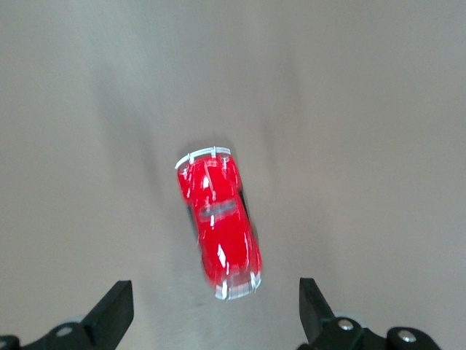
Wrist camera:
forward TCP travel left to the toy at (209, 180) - 0.050 m
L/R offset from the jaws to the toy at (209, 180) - 0.009 m to the left
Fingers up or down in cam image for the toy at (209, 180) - up
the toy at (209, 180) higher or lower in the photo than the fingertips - higher
